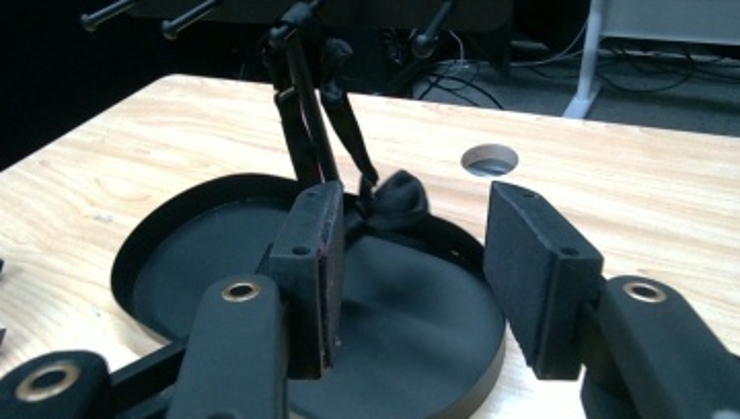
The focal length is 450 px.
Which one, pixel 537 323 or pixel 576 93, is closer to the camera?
pixel 537 323

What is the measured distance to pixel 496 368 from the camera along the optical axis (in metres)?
0.236

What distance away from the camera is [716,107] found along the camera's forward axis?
1.409m

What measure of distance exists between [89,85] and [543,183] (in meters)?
1.212

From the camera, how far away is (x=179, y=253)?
0.374 meters

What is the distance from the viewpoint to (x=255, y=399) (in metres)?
0.050

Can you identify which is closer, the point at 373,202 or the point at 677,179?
the point at 373,202

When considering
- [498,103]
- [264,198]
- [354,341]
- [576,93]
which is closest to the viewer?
[354,341]

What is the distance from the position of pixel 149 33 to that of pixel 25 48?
1.087ft

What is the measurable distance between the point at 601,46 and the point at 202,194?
1.863 meters

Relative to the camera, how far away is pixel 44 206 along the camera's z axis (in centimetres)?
47.3

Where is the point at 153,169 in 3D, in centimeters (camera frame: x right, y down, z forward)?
(-23.6, -4.4, 49.0)

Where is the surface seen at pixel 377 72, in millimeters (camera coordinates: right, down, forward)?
(27, -502, 1632)

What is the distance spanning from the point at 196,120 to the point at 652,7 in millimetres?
1355

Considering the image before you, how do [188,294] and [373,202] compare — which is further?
[188,294]

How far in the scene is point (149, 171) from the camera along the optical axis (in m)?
0.489

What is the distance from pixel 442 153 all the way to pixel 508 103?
52.87 inches

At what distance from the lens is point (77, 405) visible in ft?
0.170

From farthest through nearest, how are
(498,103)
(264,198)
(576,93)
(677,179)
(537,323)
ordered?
(498,103)
(576,93)
(264,198)
(677,179)
(537,323)

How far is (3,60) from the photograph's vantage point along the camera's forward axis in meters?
0.976

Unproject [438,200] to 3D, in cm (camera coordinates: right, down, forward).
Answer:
(5.7, -0.8, 36.8)

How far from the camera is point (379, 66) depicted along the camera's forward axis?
161.3 centimetres

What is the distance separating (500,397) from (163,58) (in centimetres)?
140.0
